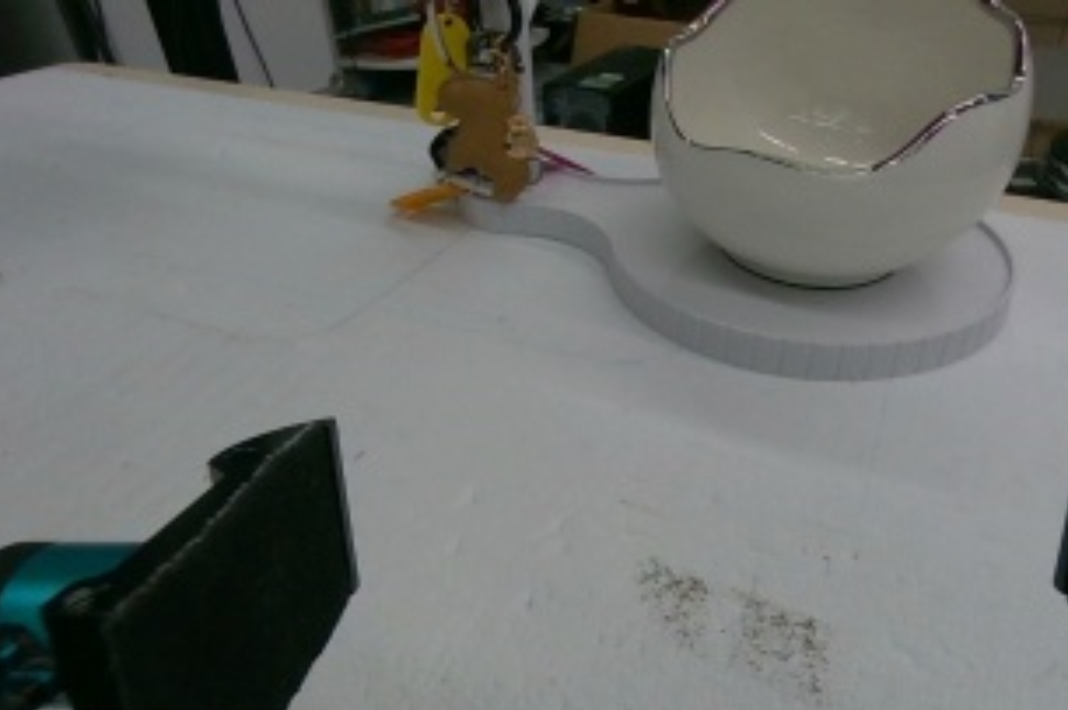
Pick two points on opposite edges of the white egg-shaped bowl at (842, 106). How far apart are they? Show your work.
Actual span ≈ 12.4 cm
Edge pixels: (653, 143), (1020, 143)
Apparent span = 1020 − 653 = 367 px
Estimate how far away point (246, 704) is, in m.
0.069
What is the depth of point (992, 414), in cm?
25.5
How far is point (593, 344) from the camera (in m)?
0.286
